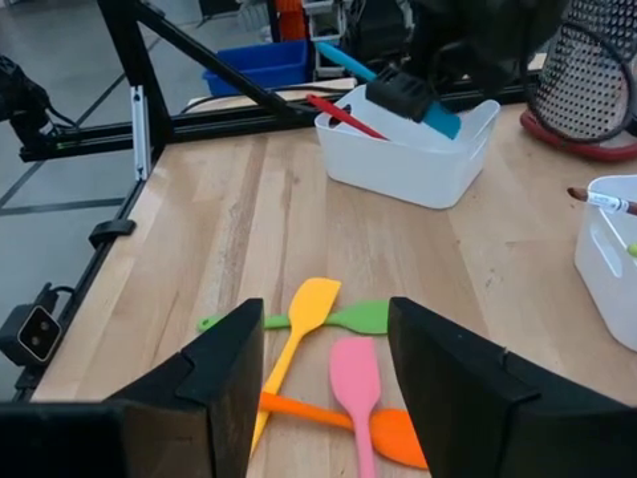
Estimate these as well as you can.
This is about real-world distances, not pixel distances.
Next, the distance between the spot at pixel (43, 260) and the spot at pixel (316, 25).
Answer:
179.9cm
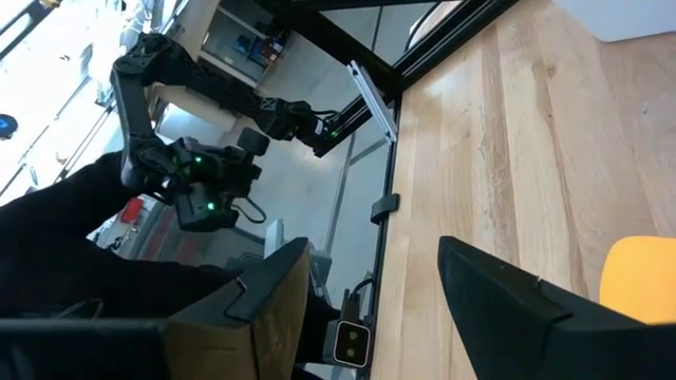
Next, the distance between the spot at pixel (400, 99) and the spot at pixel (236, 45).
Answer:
516.2cm
